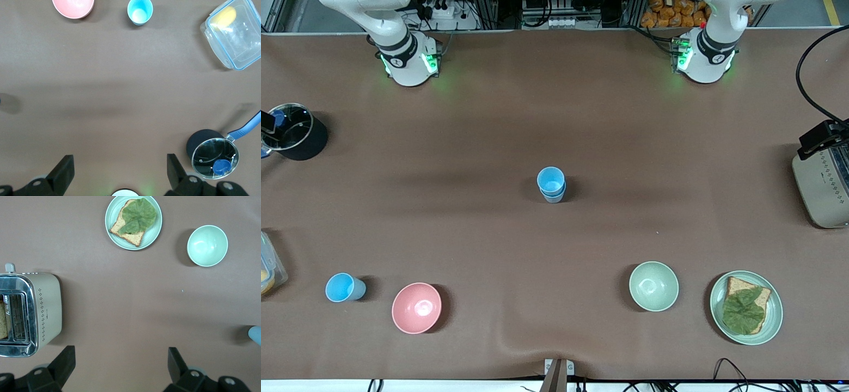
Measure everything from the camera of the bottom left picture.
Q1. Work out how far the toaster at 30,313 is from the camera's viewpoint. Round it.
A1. 46 centimetres.

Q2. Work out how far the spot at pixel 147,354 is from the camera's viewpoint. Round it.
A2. 65 centimetres.

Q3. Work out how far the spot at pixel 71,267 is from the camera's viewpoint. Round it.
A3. 60 centimetres.

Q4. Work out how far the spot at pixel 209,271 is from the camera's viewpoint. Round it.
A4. 59 centimetres.

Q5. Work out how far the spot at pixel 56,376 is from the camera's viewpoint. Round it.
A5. 12 centimetres.

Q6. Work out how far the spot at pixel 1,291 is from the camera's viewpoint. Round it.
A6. 45 centimetres.

